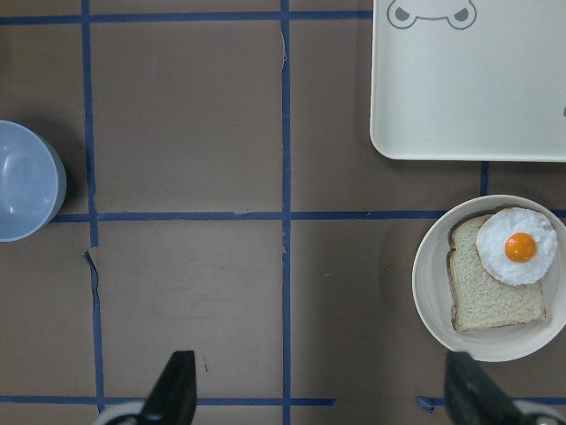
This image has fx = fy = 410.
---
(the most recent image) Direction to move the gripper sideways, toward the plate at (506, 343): right.
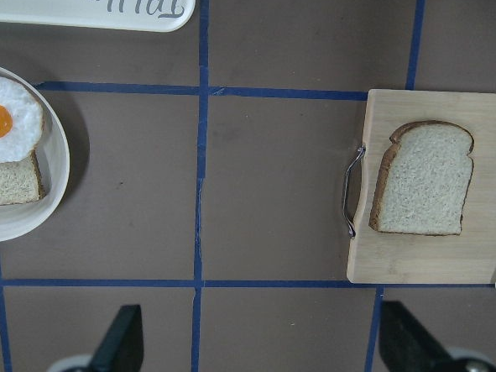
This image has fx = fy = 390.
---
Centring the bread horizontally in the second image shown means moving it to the left.
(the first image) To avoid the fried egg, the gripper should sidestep left.
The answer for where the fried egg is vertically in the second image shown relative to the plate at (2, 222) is up.
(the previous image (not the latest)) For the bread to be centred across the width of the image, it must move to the left.
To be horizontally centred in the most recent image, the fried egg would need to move right.
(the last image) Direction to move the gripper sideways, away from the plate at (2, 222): right.
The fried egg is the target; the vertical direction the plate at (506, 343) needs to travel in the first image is up.
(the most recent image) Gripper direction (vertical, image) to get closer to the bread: up.
